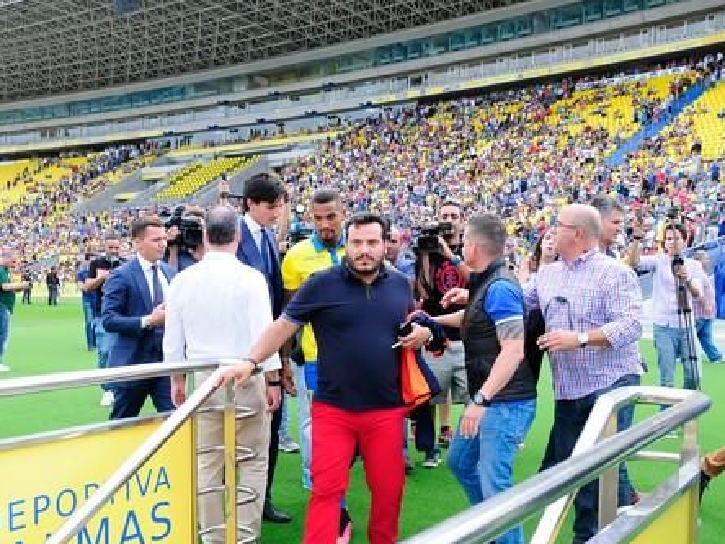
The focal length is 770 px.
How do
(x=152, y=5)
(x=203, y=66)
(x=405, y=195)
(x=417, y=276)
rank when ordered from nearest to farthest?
(x=417, y=276) → (x=405, y=195) → (x=152, y=5) → (x=203, y=66)

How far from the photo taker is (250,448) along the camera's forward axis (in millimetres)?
4030

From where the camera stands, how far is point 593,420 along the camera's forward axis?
7.63 ft

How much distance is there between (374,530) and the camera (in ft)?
11.7

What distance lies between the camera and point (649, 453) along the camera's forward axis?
2289mm

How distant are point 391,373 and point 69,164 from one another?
195ft

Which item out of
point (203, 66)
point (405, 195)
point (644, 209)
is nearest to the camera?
point (644, 209)

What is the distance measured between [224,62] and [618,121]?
28.8 metres

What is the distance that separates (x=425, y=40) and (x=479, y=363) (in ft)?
135

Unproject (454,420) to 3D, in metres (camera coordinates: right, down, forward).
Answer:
(0.92, 1.48, 7.69)

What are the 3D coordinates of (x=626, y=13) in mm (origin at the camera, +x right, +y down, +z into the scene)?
(11815, -11551, 35363)

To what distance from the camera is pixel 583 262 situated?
12.8 feet

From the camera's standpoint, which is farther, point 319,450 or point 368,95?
point 368,95

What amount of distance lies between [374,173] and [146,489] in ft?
107

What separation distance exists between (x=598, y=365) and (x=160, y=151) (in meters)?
53.3

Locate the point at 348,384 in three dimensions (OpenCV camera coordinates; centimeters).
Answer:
(-6, 51, 347)

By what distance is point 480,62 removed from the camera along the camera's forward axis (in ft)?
132

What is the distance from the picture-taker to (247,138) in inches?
1988

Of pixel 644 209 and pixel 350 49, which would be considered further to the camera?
pixel 350 49

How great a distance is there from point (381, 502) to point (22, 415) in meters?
5.52

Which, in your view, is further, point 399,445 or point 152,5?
point 152,5

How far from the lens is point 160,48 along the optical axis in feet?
166

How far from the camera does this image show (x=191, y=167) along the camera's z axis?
161 feet
